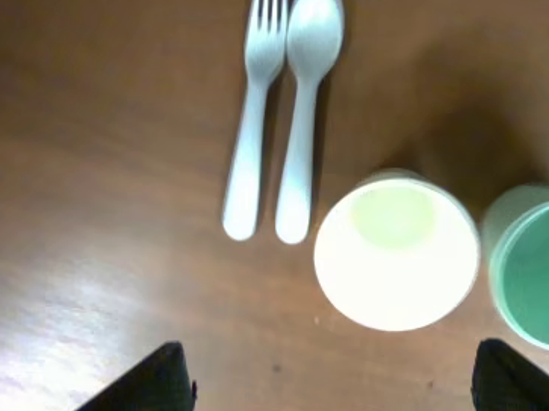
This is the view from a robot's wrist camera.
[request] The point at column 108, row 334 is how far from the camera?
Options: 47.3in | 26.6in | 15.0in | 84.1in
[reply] 15.0in
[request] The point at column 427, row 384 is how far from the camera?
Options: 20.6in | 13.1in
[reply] 13.1in
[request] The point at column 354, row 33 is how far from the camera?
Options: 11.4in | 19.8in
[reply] 11.4in
